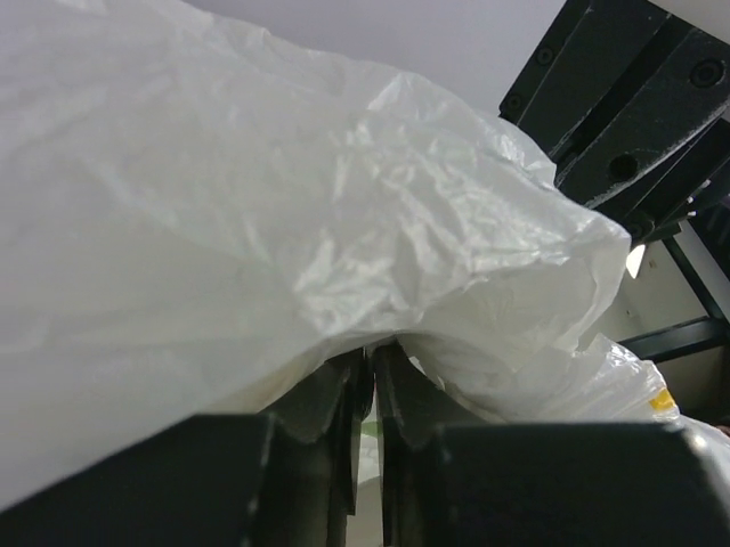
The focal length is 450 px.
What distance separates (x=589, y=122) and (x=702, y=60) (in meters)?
0.031

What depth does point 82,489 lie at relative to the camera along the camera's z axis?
0.030m

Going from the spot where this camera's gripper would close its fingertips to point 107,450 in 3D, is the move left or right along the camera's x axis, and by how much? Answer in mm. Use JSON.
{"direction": "left", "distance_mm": 17}

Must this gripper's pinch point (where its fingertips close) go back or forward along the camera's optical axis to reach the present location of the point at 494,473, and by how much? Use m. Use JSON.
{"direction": "back", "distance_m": 0.112}

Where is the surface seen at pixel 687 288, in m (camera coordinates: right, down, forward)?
(2.645, 0.116, 3.701)

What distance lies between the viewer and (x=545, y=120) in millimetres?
140

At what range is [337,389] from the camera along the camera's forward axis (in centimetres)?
9.2

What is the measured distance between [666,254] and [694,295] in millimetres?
585

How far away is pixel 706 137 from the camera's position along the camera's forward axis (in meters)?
0.149

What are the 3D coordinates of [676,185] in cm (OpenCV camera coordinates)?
(10.8, -3.2, 15.6)

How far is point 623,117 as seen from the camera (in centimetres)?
13.1

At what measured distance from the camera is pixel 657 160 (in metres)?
0.128

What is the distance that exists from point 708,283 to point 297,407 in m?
4.452

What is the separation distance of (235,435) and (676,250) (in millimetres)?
4824

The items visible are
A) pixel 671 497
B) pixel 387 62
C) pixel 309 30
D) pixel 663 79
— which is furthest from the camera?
pixel 387 62

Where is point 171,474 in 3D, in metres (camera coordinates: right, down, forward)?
(-0.014, 0.014, 0.031)

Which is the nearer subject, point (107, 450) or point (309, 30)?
point (107, 450)

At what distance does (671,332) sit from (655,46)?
4.144 metres

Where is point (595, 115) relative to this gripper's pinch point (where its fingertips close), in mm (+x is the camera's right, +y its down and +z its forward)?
(71, -68, -12)

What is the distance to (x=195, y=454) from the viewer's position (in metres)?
0.033

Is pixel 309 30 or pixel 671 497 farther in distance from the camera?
pixel 309 30

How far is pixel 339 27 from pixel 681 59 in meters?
0.508

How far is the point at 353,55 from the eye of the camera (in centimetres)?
58.4

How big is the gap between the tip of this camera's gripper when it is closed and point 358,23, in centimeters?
52.2

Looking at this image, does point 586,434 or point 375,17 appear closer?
point 586,434

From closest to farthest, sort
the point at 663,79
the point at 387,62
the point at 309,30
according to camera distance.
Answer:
the point at 663,79 → the point at 309,30 → the point at 387,62

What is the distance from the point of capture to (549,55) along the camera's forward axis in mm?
146
